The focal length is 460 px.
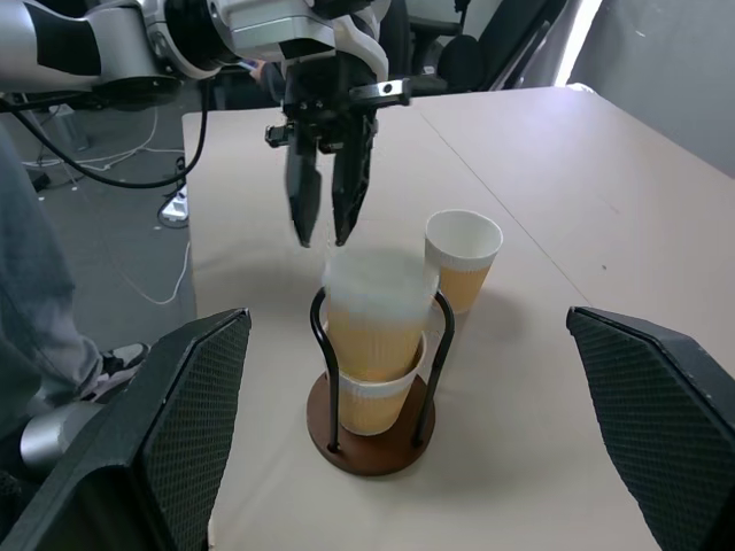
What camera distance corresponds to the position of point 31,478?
1.306ft

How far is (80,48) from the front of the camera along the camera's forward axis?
0.33 metres

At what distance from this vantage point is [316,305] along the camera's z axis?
27.1 cm

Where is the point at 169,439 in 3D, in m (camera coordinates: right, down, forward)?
(-0.027, 0.023, 0.063)

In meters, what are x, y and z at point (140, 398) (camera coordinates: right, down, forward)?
(-0.032, 0.018, 0.065)

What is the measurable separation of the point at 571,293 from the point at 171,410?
496 mm

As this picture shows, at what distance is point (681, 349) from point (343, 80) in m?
0.24

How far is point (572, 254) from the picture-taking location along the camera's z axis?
1.772 feet

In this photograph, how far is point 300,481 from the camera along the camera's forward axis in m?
0.33

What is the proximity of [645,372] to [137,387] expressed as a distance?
3.25 inches

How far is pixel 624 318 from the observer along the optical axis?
8.9cm

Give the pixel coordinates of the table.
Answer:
(597, 219)

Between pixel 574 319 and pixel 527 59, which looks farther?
pixel 527 59

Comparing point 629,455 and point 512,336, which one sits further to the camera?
point 512,336

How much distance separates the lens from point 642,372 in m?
0.08

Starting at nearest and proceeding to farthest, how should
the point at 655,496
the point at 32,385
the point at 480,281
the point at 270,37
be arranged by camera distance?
the point at 655,496 → the point at 270,37 → the point at 480,281 → the point at 32,385

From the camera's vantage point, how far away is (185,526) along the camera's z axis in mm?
67

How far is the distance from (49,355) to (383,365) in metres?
0.95
